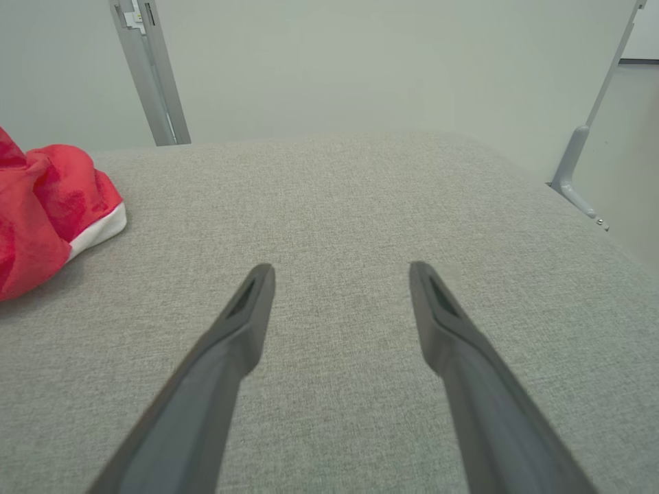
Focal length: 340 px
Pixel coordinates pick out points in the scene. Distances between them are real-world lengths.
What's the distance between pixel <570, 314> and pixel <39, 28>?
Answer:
About 30.7 inches
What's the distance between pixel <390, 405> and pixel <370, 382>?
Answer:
About 0.6 inches
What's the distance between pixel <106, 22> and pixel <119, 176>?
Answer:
About 14.8 inches
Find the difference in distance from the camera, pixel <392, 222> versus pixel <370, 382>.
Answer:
About 4.1 inches
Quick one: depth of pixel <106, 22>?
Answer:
About 20.4 inches
